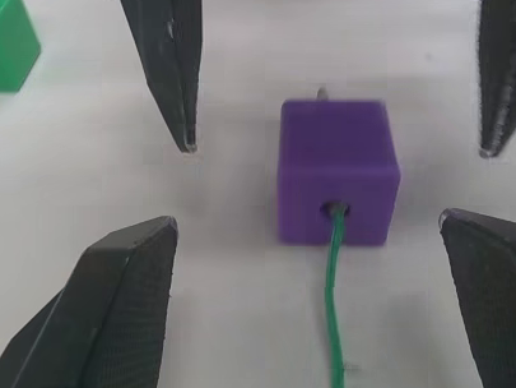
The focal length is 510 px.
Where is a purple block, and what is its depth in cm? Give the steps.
Position in the image: (336, 153)
Edge pixels: (278, 173), (399, 173)
Size in pixels = 399 − 278 = 121 px
Real size ≈ 2.8 cm
Depth = focal length × real size ÷ size in pixels = 510 × 2.8 ÷ 121 = 11.8 cm
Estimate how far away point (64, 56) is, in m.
0.204
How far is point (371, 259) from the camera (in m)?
0.130
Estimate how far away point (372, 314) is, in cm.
11.9
